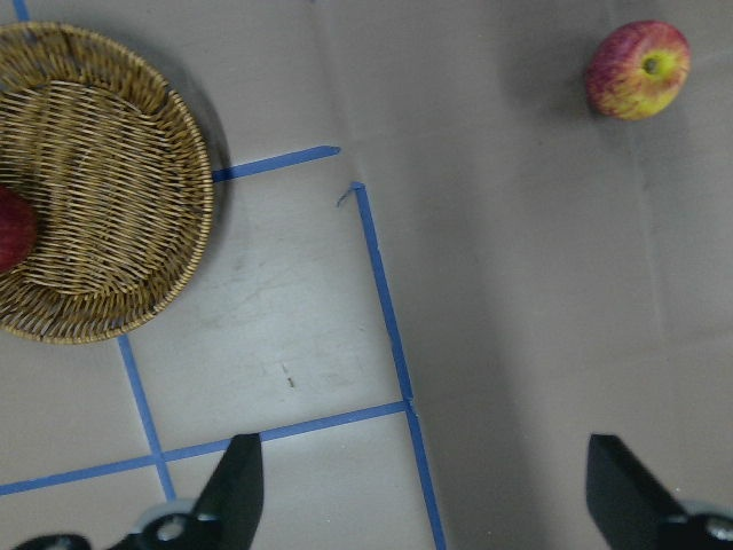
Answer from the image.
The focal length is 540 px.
Measure the width of the apple at <637, 71> from the image. Reply in plain English.

It's about 6.8 centimetres across.

Can you tell how far the basket at <103, 149> is from the camera? Reply in plain English.

The basket at <103, 149> sits about 44.0 centimetres away.

The basket at <103, 149> is how far from the apple at <637, 71>? Reply in plain English.

It comes to 42.3 centimetres.

